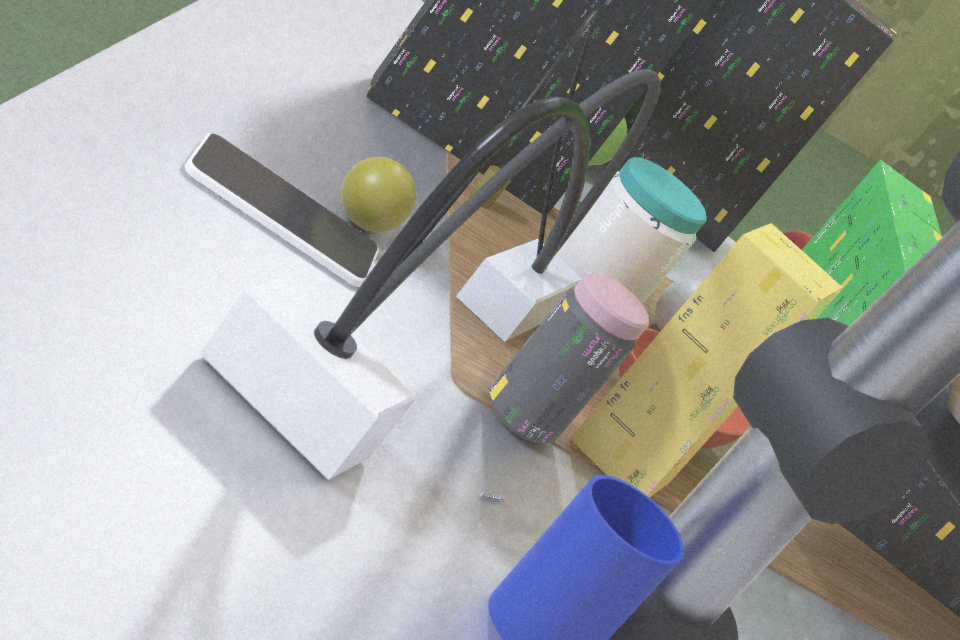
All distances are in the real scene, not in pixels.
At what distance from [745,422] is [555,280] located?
0.613 ft

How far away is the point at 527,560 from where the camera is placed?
108.8cm

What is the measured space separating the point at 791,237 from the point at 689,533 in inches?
31.11

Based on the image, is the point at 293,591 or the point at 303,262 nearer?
the point at 293,591

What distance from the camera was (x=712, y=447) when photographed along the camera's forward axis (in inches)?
56.11

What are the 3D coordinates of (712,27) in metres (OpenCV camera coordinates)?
(0.227, -0.285, 1.800)

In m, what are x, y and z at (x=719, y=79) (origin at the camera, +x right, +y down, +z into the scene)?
(0.235, -0.236, 1.813)

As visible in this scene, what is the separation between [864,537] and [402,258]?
616 mm

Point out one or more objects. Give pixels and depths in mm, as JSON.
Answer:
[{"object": "jar", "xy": [568, 358], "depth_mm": 1257}]

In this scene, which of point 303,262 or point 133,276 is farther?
point 303,262

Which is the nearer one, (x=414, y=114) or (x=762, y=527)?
(x=762, y=527)

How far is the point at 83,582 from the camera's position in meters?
0.899

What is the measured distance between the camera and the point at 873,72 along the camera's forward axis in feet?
18.314

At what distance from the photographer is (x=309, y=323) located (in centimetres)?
110.9

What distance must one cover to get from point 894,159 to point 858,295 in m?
4.415

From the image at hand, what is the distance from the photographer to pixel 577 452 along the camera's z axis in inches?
52.30

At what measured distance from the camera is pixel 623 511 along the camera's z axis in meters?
1.110

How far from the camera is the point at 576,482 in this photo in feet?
4.253
